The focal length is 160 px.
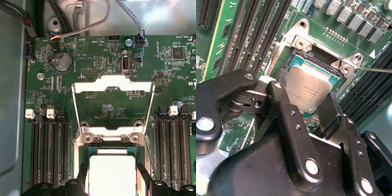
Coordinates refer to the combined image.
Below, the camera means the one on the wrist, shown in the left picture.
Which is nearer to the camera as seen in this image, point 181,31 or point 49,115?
point 49,115

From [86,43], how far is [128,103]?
7.8cm

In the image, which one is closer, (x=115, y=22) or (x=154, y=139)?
(x=154, y=139)

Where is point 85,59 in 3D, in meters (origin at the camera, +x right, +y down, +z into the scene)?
(-0.014, -0.042, 0.175)

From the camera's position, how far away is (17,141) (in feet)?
0.526

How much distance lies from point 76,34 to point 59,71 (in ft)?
0.168

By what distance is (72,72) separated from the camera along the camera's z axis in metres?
0.174

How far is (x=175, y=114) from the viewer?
14.6cm

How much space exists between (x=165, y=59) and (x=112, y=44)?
2.32 inches

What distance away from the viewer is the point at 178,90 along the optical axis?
0.545 feet

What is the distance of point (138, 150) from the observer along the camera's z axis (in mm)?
160

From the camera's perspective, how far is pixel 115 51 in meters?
0.174

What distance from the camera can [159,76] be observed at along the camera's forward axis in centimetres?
16.8

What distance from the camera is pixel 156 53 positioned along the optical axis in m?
0.172

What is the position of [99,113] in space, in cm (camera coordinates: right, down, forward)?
(0.2, 1.6, 16.7)

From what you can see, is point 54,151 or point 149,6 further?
point 149,6

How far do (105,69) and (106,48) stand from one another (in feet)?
0.074
